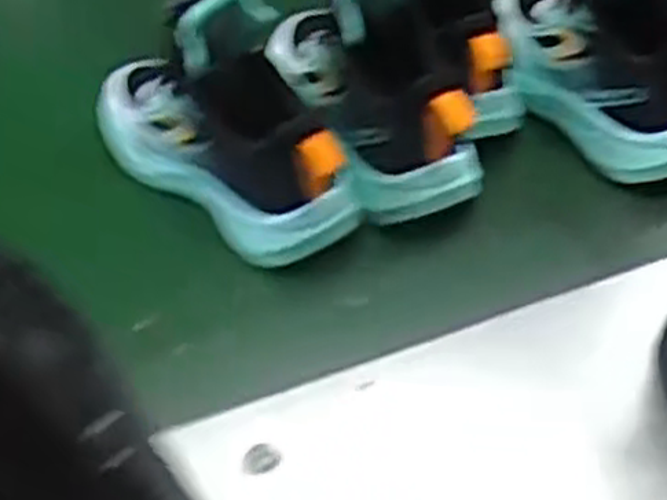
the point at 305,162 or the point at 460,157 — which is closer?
the point at 305,162

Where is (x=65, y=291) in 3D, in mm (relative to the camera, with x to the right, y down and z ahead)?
(-81, 13, 304)

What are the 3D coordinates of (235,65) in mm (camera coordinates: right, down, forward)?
(-53, -100, 549)

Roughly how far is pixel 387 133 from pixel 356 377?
149mm

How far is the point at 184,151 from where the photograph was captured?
0.59 m

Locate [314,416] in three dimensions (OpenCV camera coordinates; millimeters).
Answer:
(-9, 80, 484)

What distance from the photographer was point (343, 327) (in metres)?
0.55

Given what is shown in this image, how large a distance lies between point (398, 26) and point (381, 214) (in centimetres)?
10.6

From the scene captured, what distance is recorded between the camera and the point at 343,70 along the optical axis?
57.9 centimetres

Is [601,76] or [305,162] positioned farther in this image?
[601,76]

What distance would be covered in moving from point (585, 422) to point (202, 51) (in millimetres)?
266

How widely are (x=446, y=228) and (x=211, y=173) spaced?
139 millimetres

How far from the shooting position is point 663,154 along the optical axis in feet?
1.96

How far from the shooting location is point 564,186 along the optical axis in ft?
2.03

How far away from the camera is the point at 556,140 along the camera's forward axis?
2.122 ft

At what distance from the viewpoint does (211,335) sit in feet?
1.81

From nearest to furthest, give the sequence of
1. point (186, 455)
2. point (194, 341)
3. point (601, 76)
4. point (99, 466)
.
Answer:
1. point (99, 466)
2. point (186, 455)
3. point (194, 341)
4. point (601, 76)

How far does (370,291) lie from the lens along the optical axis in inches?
21.96

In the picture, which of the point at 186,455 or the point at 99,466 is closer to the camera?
the point at 99,466

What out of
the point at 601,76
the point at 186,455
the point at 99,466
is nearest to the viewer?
the point at 99,466

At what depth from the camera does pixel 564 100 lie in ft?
2.12

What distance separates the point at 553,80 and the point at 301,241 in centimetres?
20.8

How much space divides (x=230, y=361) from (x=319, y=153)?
0.12m
